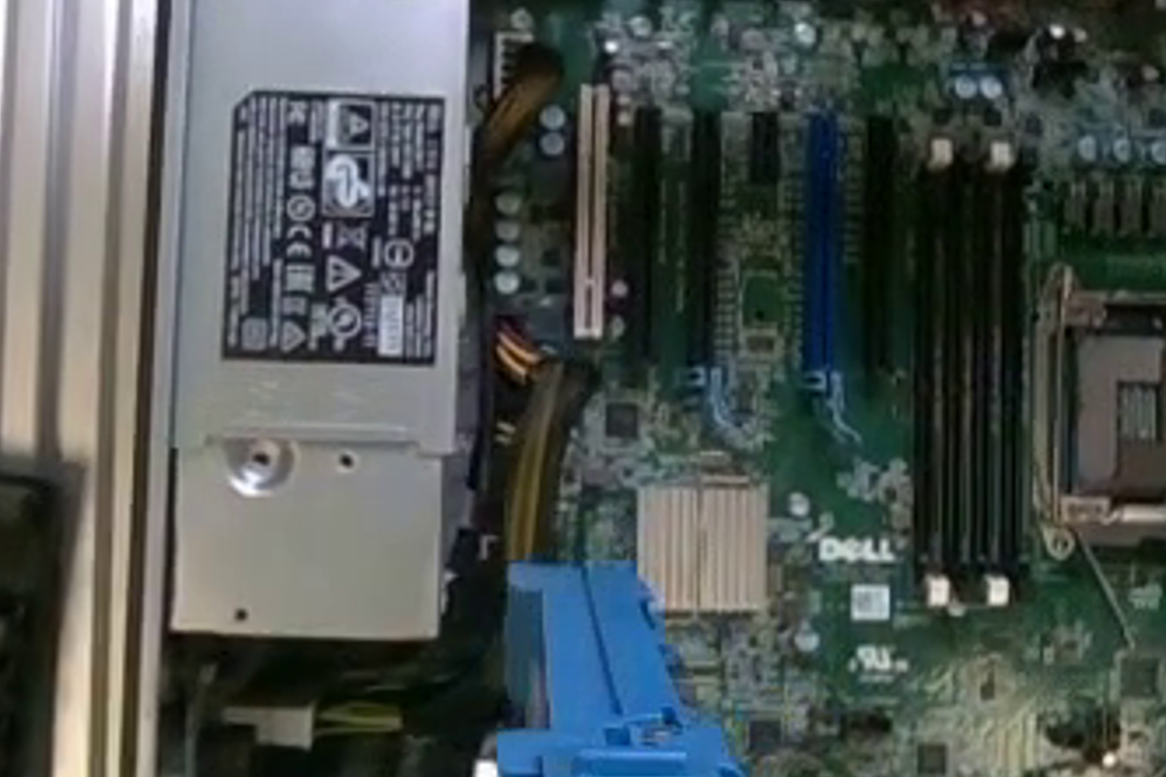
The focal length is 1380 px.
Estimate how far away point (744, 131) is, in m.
0.489
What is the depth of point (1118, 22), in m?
0.496
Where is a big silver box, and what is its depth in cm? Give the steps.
Position in the image: (309, 463)
Opposite edges: (167, 167), (464, 174)
Span in the image = √((464 − 167)² + (174 − 167)²) = 297 px
Real span ≈ 7.1 cm
Distance = focal length × real span ÷ span in the image = 1380 × 7.1 ÷ 297 = 33.0 cm
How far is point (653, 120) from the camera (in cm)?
47.9
